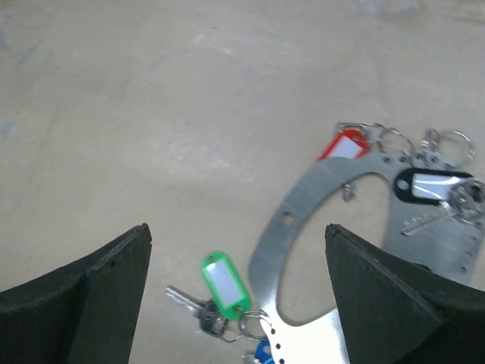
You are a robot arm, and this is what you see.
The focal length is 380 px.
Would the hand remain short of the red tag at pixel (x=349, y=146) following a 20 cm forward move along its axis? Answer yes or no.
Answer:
No
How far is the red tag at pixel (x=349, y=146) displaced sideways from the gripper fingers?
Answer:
Right by 7.3 cm
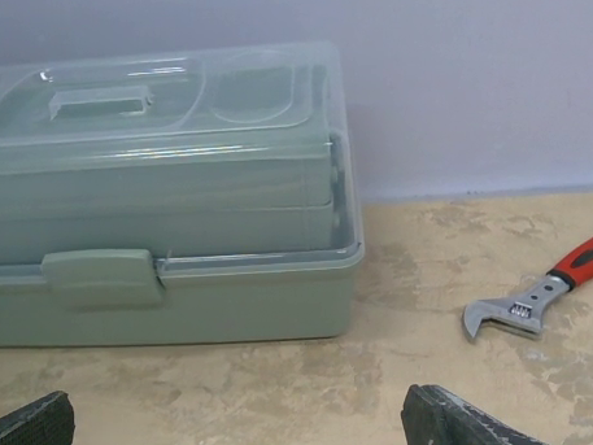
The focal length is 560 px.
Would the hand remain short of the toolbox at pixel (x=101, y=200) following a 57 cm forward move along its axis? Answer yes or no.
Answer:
No
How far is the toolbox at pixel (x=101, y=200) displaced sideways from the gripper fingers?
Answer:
Left by 12.6 cm
